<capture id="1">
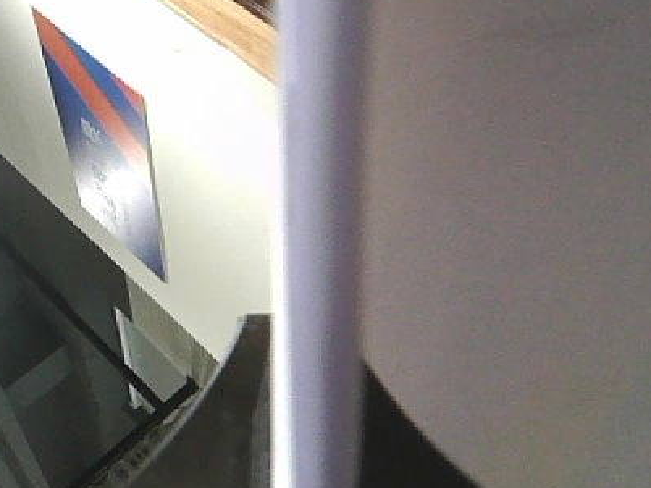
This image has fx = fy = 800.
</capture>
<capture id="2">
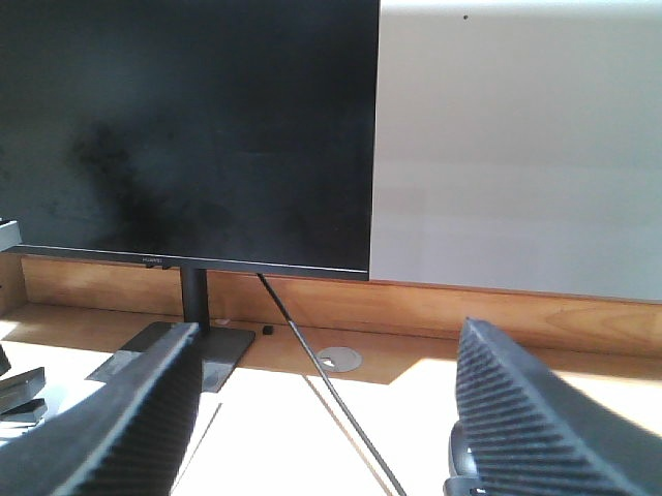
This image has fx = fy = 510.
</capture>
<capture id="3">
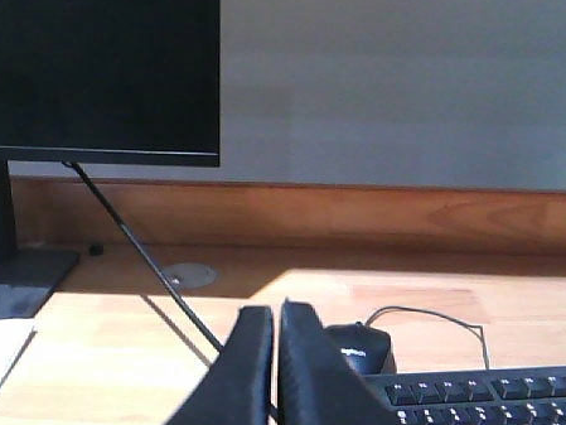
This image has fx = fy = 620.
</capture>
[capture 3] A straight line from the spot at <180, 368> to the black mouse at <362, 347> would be 158 mm long.
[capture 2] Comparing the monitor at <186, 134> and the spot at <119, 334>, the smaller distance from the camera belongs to the monitor at <186, 134>.
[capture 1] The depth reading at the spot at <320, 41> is 65 mm.
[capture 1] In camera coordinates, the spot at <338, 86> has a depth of 67 mm.
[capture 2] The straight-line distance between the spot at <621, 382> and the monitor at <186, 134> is 646 mm.
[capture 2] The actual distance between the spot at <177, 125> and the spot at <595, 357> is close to 664 mm.
